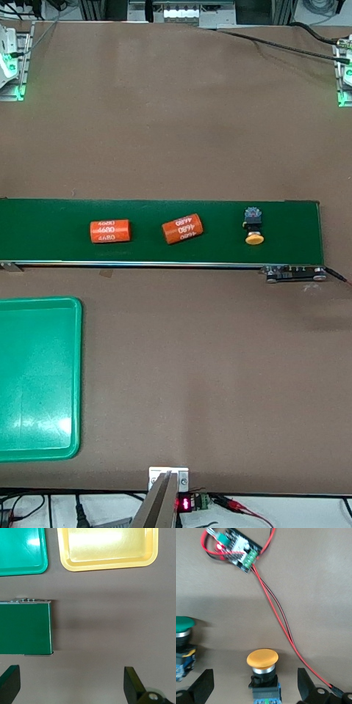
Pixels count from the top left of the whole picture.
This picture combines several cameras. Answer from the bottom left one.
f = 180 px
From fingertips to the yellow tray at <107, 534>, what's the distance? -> 16.7 inches.
